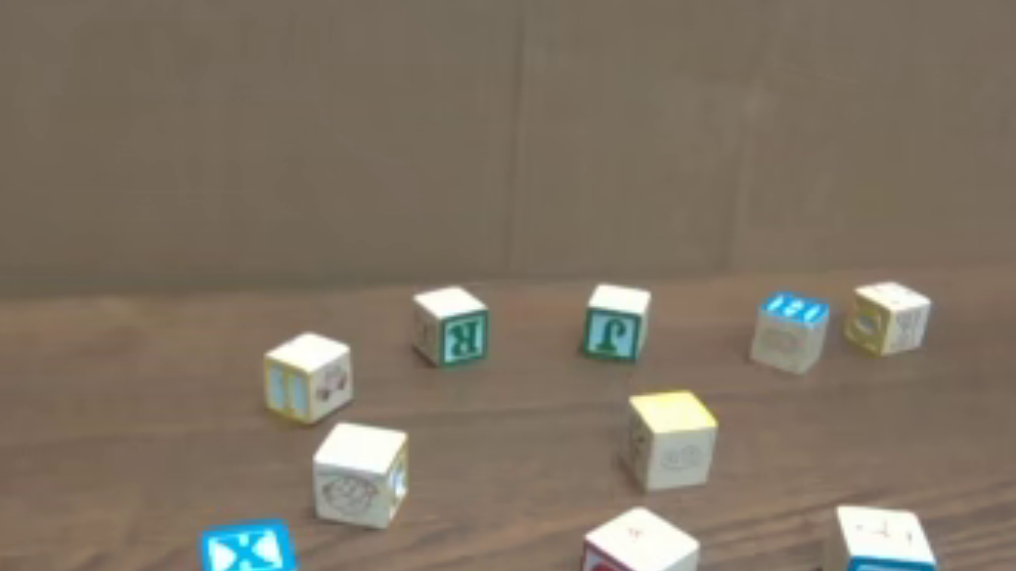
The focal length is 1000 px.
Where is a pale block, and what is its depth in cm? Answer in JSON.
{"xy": [360, 455], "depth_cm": 39.4}
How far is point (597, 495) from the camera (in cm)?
42.8
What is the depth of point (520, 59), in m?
0.574
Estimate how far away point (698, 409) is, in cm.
43.1
